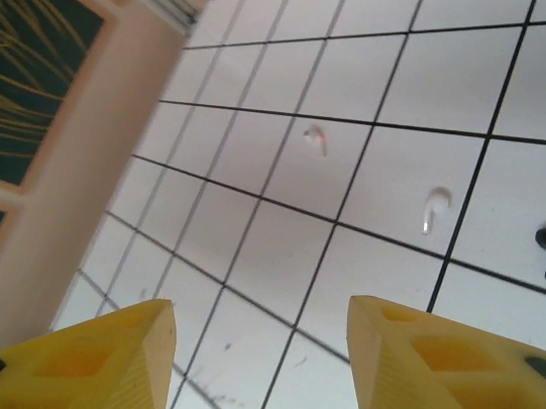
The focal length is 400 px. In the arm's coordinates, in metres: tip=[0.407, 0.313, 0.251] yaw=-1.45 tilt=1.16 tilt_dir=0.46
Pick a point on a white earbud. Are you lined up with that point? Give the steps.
White earbud: pixel (437, 202)
Spot straight below the gripper: (494, 383)
Error right in the picture ≈ 0.000 m
Error up in the picture ≈ 0.124 m
Picture right, in the arm's axes = (cos(yaw), sin(yaw)) = (cos(-1.45), sin(-1.45)) = (0.121, -0.993)
Picture up, in the arm's axes = (-sin(yaw), cos(yaw)) = (0.993, 0.121)
Move = error right × picture right + error up × picture up = 0.000 × (0.121, -0.993) + 0.124 × (0.993, 0.121) = (0.123, 0.015) m
Goal = tip + move = (0.407, 0.313) + (0.123, 0.015) = (0.530, 0.328) m
Distance to move = √(0.123² + 0.015²) = 0.124 m
Lined up (within 0.02 m)? 0.124 ≥ 0.02, so no
